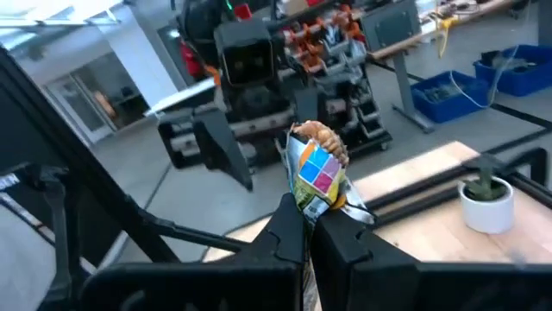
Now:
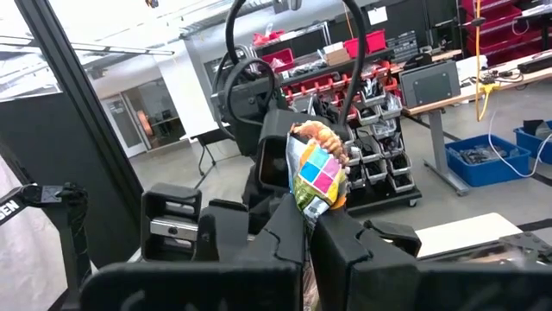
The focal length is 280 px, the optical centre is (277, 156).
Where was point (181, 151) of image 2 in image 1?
[150, 128]
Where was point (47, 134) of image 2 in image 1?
out of view
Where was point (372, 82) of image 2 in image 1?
[334, 29]
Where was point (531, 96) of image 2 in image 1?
[487, 27]
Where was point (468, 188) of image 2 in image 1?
[434, 125]
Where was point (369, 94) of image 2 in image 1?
[332, 42]
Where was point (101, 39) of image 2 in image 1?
[27, 11]
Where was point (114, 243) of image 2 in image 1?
[96, 230]
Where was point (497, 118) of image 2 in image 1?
[457, 54]
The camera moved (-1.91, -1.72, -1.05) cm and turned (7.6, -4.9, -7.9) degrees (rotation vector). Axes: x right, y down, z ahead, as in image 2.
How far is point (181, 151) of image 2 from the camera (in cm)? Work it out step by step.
Same point in image 1: (150, 128)
Lens distortion: small
With the camera's turn undone = (150, 128) rotated by (-7.6, 4.9, 7.9) degrees = (181, 151)
Disparity in x = 181 − 181 = 0 px, too small to triangulate
Estimated depth ≈ 529.4 cm
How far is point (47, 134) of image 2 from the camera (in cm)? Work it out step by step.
Same point in image 1: out of view, so can't triangulate
Estimated depth ≈ 220.1 cm
